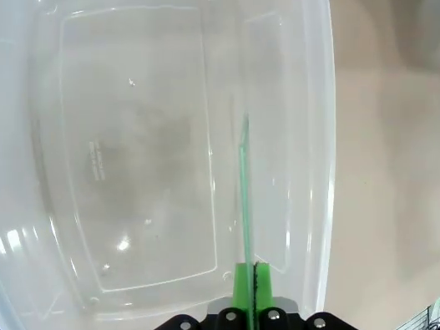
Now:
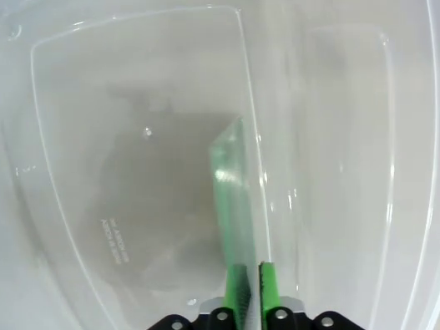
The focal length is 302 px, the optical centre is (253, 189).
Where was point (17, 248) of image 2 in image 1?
[21, 161]
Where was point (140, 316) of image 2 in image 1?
[106, 232]
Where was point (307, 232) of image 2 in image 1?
[244, 177]
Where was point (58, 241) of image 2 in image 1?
[54, 157]
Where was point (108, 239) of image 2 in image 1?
[91, 160]
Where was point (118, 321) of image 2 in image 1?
[88, 235]
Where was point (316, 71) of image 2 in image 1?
[253, 53]
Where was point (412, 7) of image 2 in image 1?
out of view
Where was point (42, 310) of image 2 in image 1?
[29, 219]
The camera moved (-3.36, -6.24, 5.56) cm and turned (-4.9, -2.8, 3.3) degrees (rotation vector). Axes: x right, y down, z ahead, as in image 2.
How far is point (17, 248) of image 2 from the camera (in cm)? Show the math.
Same point in image 1: (21, 161)
Lens distortion: too large to triangulate
Estimated depth ~ 13.7 cm
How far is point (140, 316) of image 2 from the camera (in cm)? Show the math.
Same point in image 1: (106, 232)
Lens distortion: too large to triangulate
Estimated depth ~ 18.1 cm
